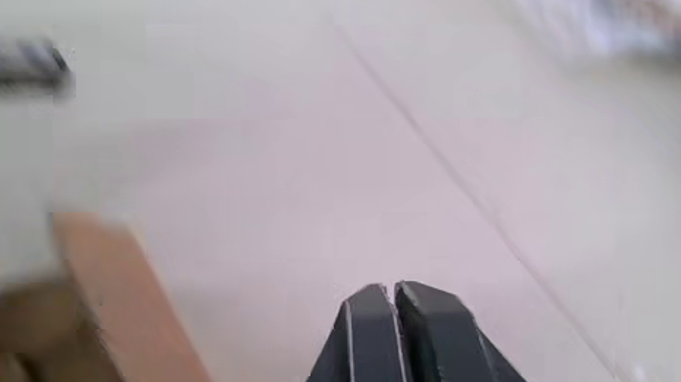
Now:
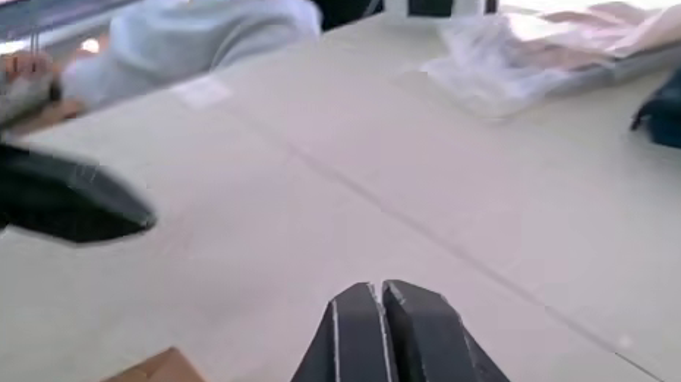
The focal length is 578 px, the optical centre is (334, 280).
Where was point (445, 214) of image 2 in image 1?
[487, 160]
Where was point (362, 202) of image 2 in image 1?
[397, 113]
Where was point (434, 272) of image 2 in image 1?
[458, 226]
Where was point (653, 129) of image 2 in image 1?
out of view
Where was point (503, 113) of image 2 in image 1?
[577, 63]
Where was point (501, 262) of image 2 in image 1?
[534, 238]
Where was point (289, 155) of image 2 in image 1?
[326, 27]
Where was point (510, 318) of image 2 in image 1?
[528, 307]
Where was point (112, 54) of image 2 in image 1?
out of view
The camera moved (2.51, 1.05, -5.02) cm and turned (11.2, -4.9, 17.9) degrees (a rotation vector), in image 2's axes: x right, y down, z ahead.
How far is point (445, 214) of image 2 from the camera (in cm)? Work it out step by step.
In image 1: (487, 160)
Lens distortion: small
With the camera's turn undone = (487, 160) rotated by (-11.2, 4.9, -17.9) degrees = (508, 223)
Disparity in x = 508 - 445 = 63 px
Pixels from centre = 508 - 334 = 174 px
Depth = (focal length × move right - pixels from centre × move ahead) / disparity = (578 × 2.51 - 174 × (-5.02)) / 63 = (1450.78 - (-873.48)) / 63 = 2324.26 / 63 = 36.9 cm
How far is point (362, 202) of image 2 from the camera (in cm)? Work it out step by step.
In image 1: (397, 113)
Lens distortion: small
With the camera's turn undone = (397, 113) rotated by (-11.2, 4.9, -17.9) degrees = (408, 209)
Disparity in x = 408 - 362 = 46 px
Pixels from centre = 408 - 334 = 74 px
Depth = (focal length × move right - pixels from centre × move ahead) / disparity = (578 × 2.51 - 74 × (-5.02)) / 46 = (1450.78 - (-371.48)) / 46 = 1822.26 / 46 = 39.6 cm
